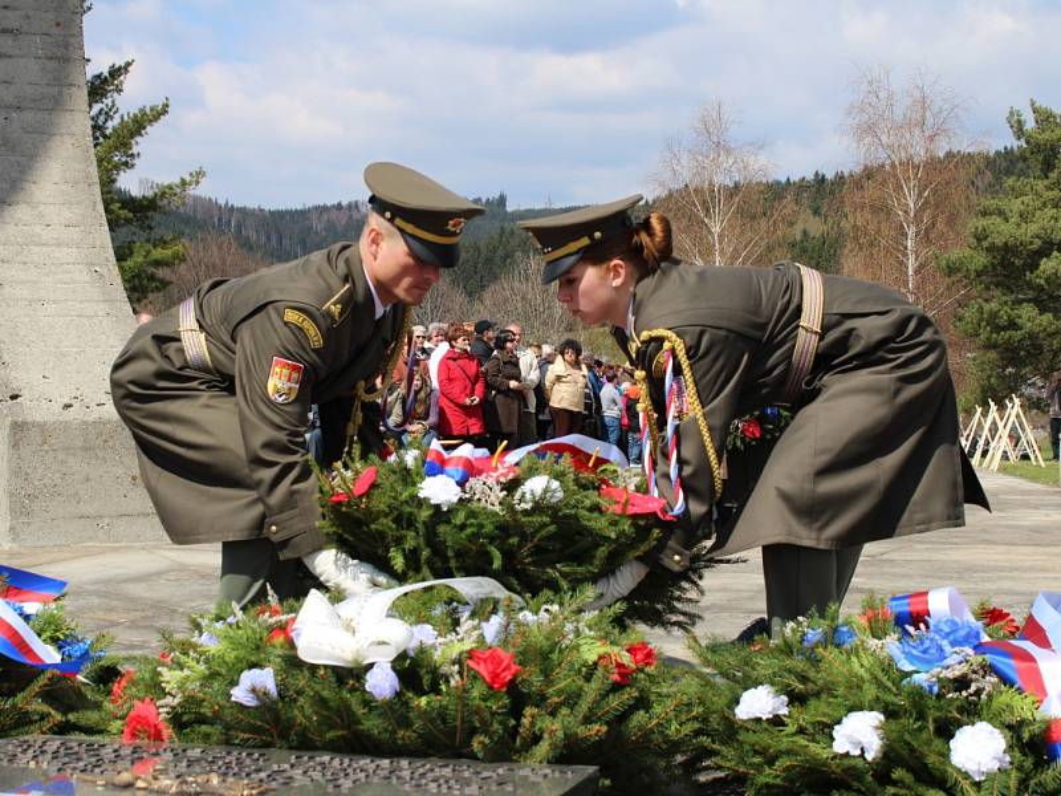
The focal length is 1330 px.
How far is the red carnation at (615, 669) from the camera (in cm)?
339.5
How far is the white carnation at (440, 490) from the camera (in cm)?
396.5
